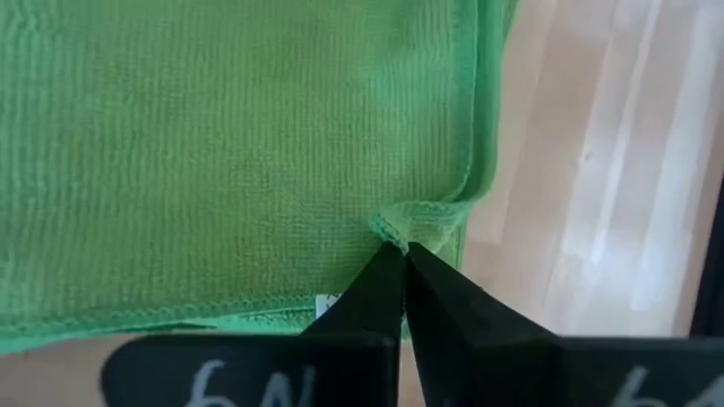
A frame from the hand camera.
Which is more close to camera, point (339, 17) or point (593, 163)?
point (339, 17)
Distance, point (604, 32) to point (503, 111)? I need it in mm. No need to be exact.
101
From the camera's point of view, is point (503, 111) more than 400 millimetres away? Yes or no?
No
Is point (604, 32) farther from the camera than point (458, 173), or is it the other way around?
point (604, 32)
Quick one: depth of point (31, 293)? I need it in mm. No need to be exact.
99
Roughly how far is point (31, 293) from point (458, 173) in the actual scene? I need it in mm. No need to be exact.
151
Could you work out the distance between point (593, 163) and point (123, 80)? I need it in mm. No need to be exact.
243
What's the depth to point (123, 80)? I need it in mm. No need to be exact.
107
